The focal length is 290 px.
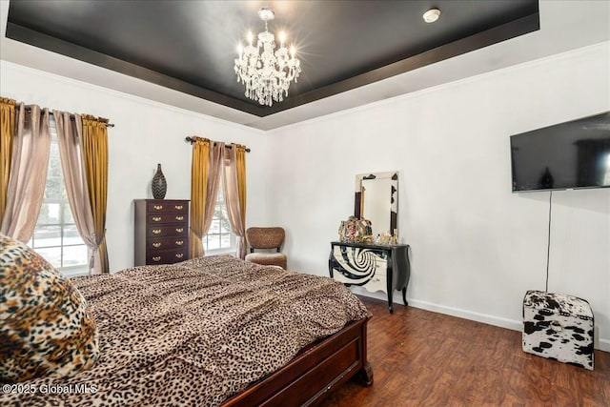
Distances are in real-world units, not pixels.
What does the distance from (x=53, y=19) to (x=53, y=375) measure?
3.05 metres

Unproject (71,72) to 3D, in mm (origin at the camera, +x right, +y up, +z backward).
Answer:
(-2529, 1411, -3158)

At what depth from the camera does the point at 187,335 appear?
4.14 ft

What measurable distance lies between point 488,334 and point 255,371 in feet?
8.62

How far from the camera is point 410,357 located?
96.0 inches

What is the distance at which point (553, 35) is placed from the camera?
2492 millimetres

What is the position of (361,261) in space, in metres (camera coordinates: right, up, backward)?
(0.72, -0.74, -3.71)

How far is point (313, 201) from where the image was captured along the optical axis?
4809mm

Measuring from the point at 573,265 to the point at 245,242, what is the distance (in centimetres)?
418

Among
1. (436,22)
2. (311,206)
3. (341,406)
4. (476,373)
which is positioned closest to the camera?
(341,406)

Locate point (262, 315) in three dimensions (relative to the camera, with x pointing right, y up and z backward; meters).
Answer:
(-0.23, -0.60, -1.56)

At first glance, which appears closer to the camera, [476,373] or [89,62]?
[476,373]

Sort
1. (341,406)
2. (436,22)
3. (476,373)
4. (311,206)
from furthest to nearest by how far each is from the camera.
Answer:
(311,206), (436,22), (476,373), (341,406)

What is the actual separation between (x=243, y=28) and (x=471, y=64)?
2286 mm

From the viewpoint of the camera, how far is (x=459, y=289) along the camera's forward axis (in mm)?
3348

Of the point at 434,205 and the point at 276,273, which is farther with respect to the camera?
the point at 434,205

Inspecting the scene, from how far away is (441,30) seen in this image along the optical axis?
2717 mm

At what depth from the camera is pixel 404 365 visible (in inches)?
91.7

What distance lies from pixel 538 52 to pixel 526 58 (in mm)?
112

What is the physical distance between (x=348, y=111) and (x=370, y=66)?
3.24 feet

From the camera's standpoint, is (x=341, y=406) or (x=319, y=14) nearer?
(x=341, y=406)

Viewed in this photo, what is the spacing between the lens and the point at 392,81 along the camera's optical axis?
11.1 feet

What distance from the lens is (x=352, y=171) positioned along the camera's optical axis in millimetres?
4320
